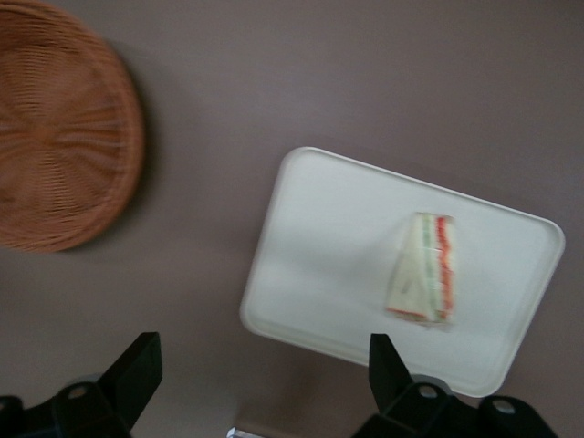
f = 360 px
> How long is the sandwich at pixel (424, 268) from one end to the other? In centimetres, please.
around 15 cm
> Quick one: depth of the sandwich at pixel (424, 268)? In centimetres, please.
around 46 cm
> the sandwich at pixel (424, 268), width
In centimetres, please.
around 8 cm
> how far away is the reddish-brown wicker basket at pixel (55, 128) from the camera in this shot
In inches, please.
around 18 in
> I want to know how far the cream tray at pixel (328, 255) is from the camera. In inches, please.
around 19 in
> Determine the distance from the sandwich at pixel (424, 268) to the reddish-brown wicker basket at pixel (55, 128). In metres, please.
around 0.51 m
